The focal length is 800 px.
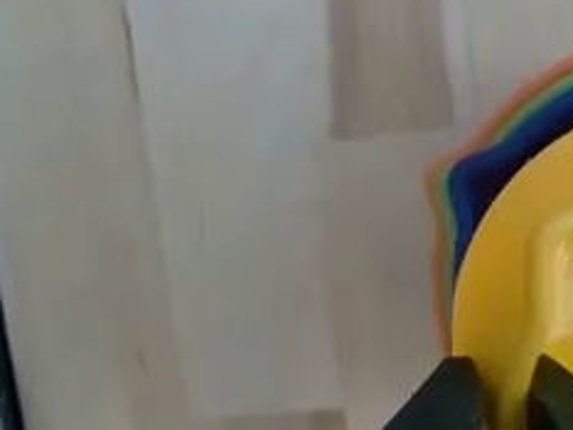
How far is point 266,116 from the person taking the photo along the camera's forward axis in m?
0.213

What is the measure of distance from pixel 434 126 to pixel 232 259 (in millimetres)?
64

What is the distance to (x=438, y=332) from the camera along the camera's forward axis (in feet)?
0.658

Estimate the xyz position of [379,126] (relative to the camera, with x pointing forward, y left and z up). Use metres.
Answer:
(0.203, -0.024, 0.022)

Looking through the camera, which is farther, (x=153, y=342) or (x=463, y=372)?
(x=153, y=342)

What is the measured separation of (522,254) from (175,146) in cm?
13.6

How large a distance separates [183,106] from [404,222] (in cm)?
6.6

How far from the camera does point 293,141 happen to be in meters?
0.211

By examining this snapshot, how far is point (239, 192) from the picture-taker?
0.710 feet

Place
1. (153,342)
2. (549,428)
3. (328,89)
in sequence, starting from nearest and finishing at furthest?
(549,428) < (328,89) < (153,342)

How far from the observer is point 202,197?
220 mm

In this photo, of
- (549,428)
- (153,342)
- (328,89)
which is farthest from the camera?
(153,342)

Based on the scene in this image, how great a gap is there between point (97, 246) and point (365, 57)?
90 mm

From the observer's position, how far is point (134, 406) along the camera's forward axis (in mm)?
231

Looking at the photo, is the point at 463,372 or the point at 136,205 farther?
the point at 136,205

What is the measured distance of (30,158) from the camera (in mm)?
236

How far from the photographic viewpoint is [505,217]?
0.364 feet

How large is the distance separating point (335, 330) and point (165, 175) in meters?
0.061

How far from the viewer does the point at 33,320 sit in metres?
0.239

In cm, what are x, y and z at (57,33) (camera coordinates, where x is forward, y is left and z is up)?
(23.0, 6.0, 4.9)

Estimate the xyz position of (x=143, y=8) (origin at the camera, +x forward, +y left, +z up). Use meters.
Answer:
(0.222, 0.036, 0.054)

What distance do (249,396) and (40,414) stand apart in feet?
0.208
